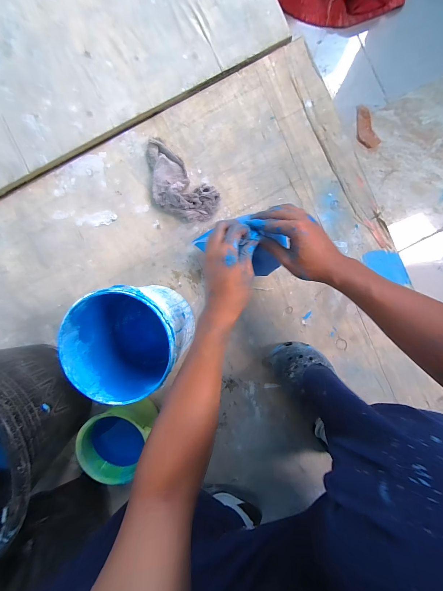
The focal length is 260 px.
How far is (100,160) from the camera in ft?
1.810

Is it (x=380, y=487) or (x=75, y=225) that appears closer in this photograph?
(x=380, y=487)

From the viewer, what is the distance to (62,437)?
1.616 feet

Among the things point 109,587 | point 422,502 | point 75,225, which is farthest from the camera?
point 75,225

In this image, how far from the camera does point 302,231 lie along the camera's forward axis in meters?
0.351

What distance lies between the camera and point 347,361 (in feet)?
1.803

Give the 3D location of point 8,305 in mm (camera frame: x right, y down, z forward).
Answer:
(-469, 21, 586)

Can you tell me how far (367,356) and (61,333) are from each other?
1.930ft

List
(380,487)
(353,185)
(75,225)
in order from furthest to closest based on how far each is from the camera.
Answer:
(75,225) > (353,185) > (380,487)

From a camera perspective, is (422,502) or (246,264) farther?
(246,264)

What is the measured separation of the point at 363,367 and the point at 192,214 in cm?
49.5

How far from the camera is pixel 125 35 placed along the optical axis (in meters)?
0.509

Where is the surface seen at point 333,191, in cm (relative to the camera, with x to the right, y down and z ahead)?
(23.3, -21.5, 52.2)

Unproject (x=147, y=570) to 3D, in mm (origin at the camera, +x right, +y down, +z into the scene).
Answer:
(-67, 251, 238)

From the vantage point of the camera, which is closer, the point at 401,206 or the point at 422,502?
the point at 422,502

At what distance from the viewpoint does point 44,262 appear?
0.584 metres

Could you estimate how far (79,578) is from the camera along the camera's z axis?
284 mm

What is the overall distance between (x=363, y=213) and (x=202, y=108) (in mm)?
397

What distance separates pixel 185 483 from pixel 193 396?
3.73 inches

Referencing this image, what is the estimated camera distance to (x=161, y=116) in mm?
536

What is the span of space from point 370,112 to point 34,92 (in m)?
0.718

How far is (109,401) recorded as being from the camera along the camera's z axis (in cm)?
40.7

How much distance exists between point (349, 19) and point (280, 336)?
71.6 centimetres
